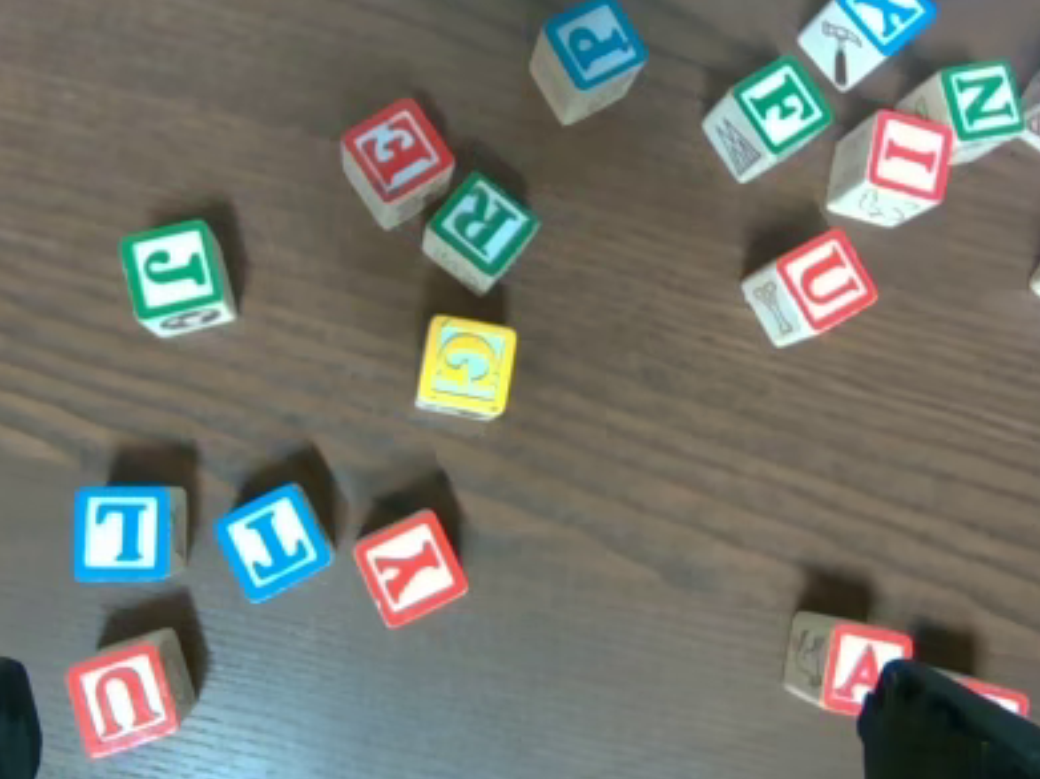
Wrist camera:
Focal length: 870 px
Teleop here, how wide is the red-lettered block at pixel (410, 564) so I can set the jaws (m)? It measures about 0.030 m.
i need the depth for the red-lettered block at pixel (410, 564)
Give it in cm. Roughly 28.6 cm from the viewpoint.
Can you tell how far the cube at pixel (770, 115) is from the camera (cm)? Close to 31.1 cm.
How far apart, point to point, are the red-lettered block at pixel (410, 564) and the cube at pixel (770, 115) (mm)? I'd say 205 mm.
